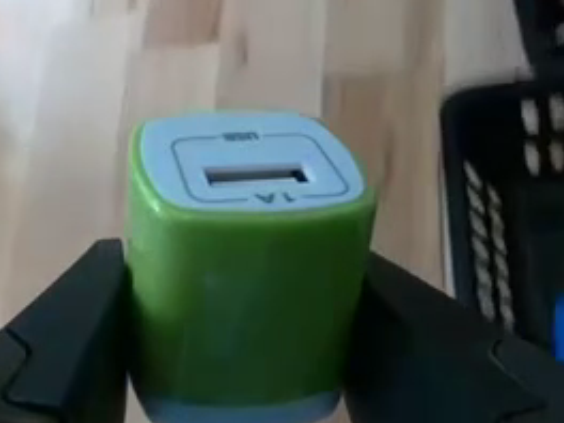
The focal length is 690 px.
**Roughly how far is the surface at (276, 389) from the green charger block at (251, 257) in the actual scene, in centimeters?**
1.9 cm

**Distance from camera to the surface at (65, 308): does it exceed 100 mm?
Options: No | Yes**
No

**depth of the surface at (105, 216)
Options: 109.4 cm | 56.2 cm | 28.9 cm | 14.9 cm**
28.9 cm

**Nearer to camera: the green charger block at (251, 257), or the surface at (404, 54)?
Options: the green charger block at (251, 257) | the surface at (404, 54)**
the green charger block at (251, 257)

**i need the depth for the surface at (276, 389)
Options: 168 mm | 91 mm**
91 mm

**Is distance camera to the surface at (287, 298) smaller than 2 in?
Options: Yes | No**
No

